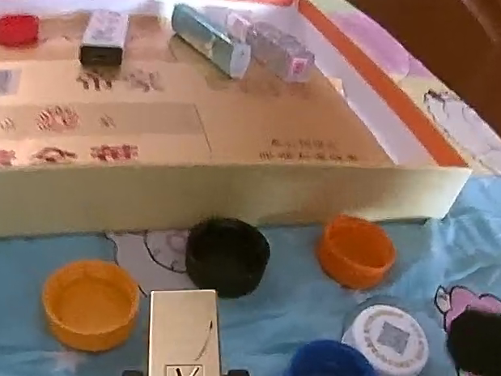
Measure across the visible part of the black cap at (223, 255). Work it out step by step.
Real size ≈ 2.9 cm
Endpoints: (187, 244), (264, 269)
Size in pixels = √((264 - 187)² + (269 - 244)²) = 81 px
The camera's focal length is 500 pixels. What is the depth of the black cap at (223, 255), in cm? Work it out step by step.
Depth = focal length · real size / size in pixels = 500 · 2.9 / 81 = 17.9 cm
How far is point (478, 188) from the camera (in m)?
0.258
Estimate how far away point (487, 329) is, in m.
0.118
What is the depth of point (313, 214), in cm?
20.4
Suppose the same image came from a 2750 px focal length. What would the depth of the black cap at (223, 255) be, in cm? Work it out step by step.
Depth = focal length · real size / size in pixels = 2750 · 2.9 / 81 = 98.5 cm
